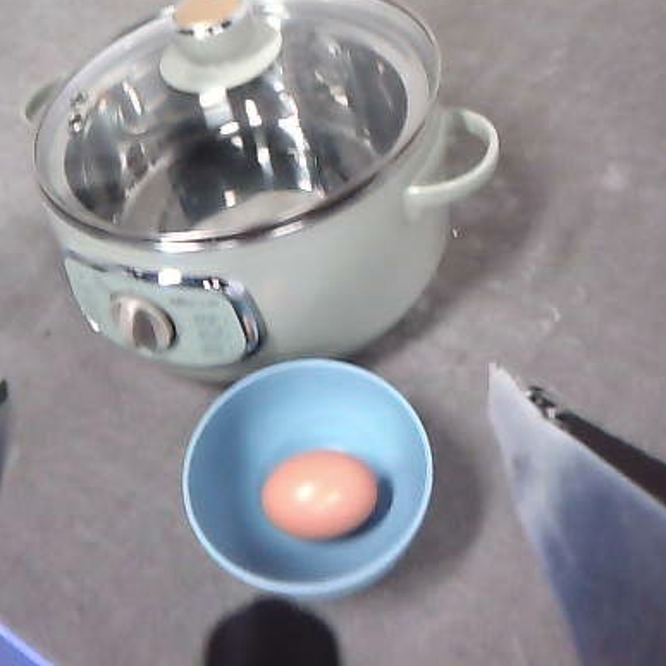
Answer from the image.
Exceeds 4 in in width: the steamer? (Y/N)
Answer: Y
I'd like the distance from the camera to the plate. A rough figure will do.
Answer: approx. 16 in
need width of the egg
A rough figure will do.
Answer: approx. 2 in
